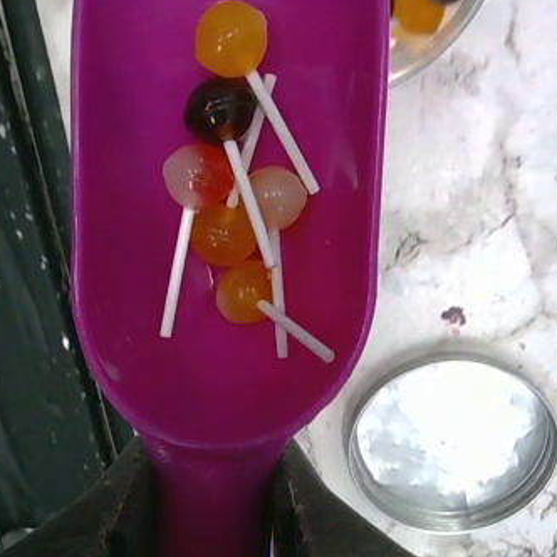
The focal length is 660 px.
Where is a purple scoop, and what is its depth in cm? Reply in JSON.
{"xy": [208, 398], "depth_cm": 13.0}
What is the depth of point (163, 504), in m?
0.126
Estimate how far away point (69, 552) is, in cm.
8.4
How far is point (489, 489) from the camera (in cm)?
29.0
